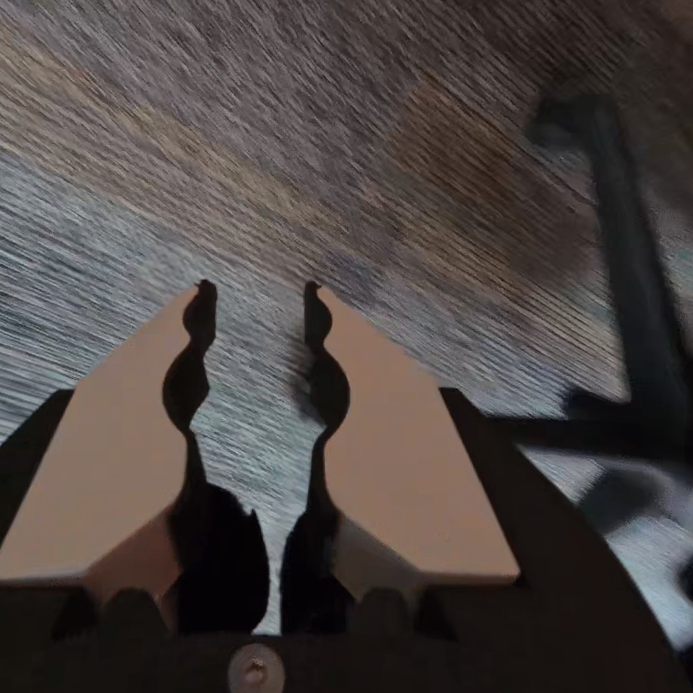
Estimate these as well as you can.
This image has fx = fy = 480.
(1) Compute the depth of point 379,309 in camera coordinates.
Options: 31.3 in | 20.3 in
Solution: 20.3 in
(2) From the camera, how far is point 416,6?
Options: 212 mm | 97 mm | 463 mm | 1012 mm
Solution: 463 mm
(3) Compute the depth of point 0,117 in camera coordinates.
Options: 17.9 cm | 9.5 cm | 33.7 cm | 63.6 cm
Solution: 33.7 cm
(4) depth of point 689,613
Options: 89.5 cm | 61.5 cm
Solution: 61.5 cm
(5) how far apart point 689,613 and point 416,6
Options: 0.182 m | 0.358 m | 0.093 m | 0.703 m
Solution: 0.703 m
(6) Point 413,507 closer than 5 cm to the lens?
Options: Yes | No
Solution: No
